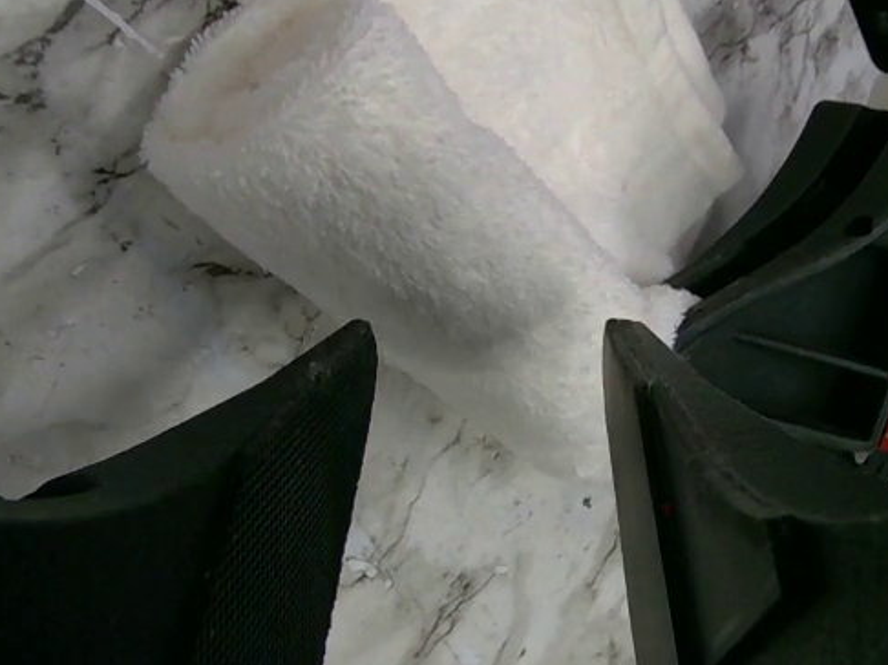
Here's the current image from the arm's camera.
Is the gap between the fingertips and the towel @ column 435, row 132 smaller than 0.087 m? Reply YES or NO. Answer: YES.
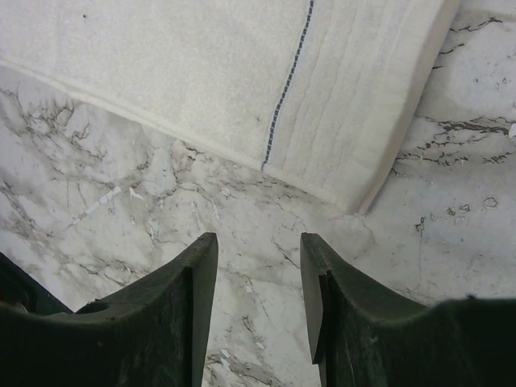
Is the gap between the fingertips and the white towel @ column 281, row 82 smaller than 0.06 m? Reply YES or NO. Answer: NO.
